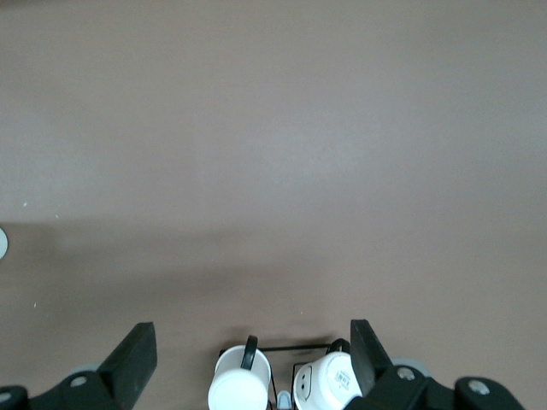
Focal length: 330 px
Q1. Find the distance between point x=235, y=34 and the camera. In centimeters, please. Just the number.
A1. 58.2

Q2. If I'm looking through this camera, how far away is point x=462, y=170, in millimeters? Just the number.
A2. 607

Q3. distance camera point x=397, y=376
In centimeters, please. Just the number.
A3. 10.3

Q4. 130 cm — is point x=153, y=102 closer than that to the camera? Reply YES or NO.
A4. YES

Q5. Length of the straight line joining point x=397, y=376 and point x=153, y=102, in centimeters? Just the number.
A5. 59.9

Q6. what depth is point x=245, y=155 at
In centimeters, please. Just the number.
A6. 59.8

